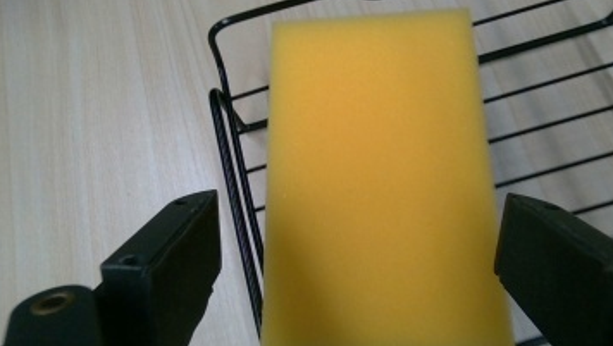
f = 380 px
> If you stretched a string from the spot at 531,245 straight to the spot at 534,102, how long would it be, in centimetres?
About 13.2cm, straight-line.
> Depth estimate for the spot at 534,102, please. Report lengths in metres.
0.181m or so.
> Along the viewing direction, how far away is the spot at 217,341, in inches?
6.7in from the camera.
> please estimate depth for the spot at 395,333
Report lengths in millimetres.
The spot at 395,333 sits about 99mm away.
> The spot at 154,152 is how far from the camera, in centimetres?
The spot at 154,152 sits about 20.4cm away.
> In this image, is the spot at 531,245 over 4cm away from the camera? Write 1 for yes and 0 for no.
1
